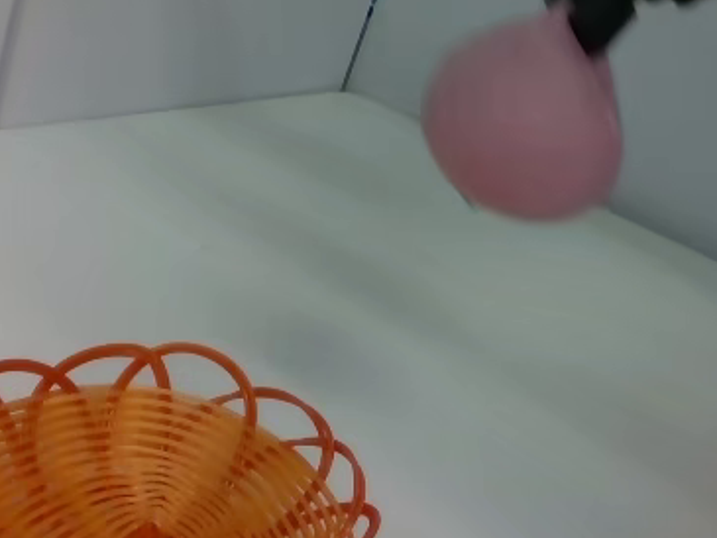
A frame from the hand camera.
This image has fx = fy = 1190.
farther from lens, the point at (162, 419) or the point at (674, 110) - The point at (674, 110).
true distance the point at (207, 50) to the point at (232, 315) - 27.7 cm.
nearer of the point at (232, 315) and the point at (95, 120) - The point at (232, 315).
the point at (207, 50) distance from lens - 73.7 cm.
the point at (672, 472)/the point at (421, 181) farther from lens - The point at (421, 181).
